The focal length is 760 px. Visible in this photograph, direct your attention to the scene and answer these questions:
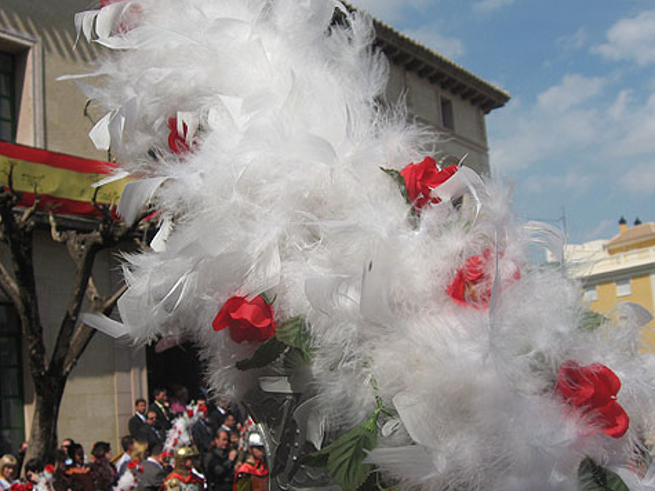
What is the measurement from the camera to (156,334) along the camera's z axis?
6.02 feet

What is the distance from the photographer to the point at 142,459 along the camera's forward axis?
903 cm

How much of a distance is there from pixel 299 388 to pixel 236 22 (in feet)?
2.84

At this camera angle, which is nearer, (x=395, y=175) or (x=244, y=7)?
(x=395, y=175)

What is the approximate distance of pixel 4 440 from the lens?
12.5 meters

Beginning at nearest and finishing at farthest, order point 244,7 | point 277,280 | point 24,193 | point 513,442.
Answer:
point 513,442 → point 277,280 → point 244,7 → point 24,193

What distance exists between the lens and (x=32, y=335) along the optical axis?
936 centimetres

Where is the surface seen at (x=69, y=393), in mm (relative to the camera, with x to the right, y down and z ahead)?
(-4493, 2583, 13183)

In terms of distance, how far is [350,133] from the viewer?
1731mm

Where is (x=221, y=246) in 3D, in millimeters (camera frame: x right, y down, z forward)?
(-228, 2, 1638)

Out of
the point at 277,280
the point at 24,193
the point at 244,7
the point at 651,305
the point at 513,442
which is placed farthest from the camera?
the point at 651,305

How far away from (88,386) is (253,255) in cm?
1284

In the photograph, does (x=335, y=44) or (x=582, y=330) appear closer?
(x=582, y=330)

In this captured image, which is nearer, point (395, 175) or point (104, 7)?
point (395, 175)

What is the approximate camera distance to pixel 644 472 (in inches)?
57.3

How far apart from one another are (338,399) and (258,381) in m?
0.30

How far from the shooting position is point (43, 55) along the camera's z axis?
13988 mm

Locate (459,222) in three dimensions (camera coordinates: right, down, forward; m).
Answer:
(0.27, -0.05, 1.54)

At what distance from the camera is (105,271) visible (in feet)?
47.6

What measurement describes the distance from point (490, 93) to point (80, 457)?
20.3 meters

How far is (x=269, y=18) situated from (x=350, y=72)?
239mm

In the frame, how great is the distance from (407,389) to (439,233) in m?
0.33

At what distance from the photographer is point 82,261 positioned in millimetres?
9316
